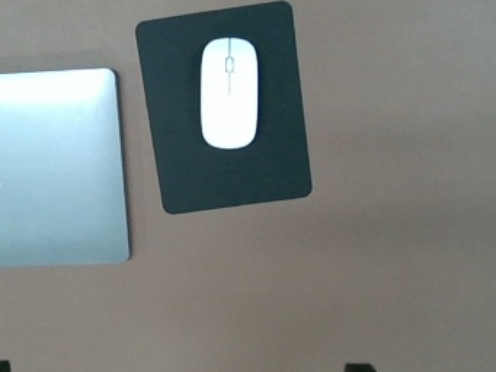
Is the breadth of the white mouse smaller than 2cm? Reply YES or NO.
NO
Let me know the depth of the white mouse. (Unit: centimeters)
56.8cm
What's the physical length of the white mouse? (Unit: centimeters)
11.3cm
